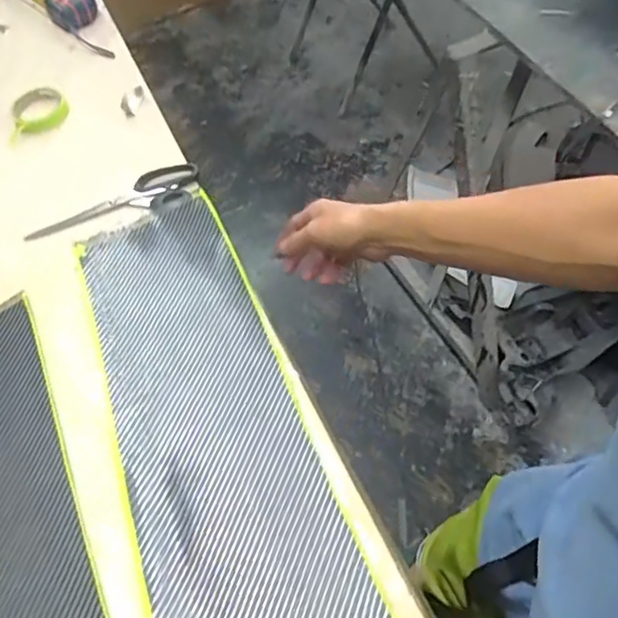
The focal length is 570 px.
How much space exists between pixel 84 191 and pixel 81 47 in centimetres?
32.6

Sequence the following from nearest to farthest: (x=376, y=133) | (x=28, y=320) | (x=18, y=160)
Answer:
(x=28, y=320) → (x=18, y=160) → (x=376, y=133)

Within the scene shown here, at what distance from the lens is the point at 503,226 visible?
44.1 centimetres

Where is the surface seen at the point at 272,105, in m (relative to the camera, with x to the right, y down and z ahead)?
(-0.137, -0.762, 2.126)

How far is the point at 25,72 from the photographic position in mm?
933

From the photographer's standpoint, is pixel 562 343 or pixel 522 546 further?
pixel 562 343

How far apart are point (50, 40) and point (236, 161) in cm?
113.5

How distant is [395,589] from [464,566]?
0.171 m

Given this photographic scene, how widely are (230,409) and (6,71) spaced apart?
0.747m

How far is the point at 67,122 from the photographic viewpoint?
86.6cm

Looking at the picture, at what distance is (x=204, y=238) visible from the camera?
714 mm

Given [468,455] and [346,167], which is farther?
[346,167]

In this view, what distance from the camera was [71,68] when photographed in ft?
3.030

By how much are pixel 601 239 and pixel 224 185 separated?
1.617 metres

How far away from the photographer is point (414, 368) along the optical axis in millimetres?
1520

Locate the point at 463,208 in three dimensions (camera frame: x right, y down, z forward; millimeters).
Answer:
(128, -83, 470)

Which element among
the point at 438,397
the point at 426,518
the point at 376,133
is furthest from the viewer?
the point at 376,133

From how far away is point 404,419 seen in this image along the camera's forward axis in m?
1.457

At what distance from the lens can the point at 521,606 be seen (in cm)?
51.3

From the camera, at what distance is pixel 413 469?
1379 mm

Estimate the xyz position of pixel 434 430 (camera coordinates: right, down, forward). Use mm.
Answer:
(315, 305, 1434)

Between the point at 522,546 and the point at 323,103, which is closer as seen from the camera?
the point at 522,546

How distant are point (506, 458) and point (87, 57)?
122.5 centimetres
